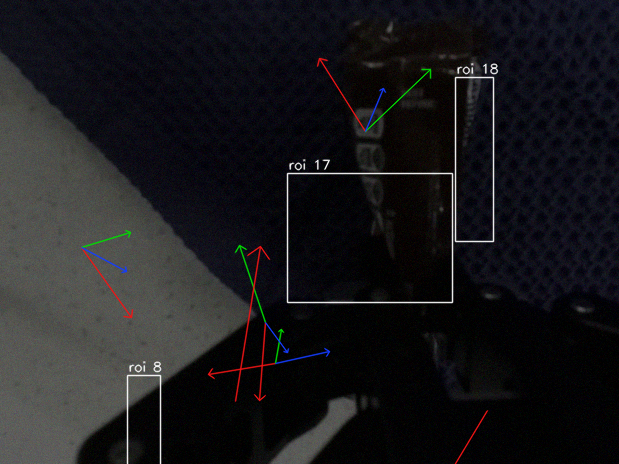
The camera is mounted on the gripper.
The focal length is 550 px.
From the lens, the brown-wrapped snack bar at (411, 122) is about 12.8 cm away.
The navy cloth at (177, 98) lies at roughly 16.2 cm from the camera.
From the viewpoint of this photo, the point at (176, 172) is 17.1 cm away.
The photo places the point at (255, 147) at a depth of 16.5 cm.
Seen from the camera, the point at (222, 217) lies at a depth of 17.4 cm.
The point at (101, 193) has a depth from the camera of 18.2 cm.
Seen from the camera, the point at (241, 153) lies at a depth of 16.7 cm.
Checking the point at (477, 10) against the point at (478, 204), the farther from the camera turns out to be the point at (478, 204).
